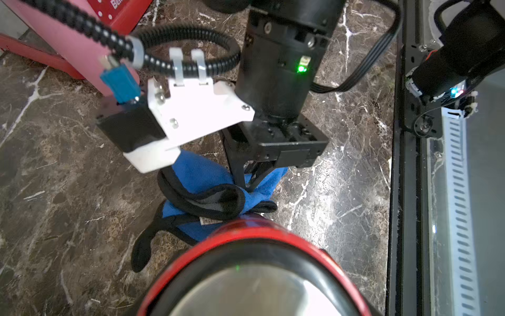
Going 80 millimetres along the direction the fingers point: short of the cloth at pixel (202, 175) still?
Yes.
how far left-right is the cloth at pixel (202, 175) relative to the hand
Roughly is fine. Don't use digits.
Left: fifty-three millimetres.
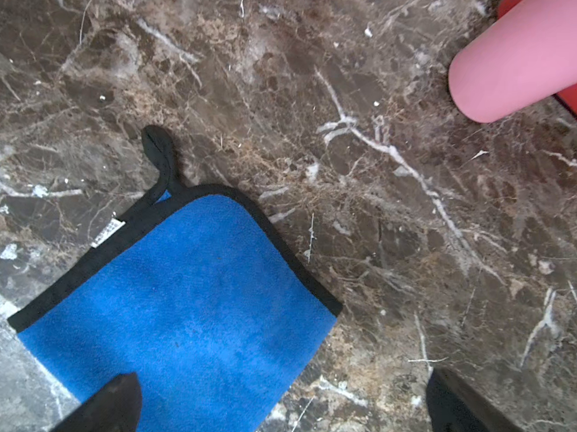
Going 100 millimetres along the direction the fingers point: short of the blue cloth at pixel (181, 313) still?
No.
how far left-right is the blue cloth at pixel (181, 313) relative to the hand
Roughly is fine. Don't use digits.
Left: sixty-seven millimetres.
